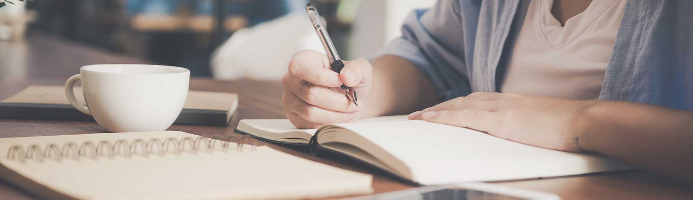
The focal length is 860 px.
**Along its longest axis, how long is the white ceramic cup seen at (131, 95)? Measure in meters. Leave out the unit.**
0.103

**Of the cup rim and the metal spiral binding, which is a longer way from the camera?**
cup rim

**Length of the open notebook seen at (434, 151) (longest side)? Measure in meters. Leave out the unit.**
0.294

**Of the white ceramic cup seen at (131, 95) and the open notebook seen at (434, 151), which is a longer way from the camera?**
white ceramic cup

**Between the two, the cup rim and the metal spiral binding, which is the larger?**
metal spiral binding

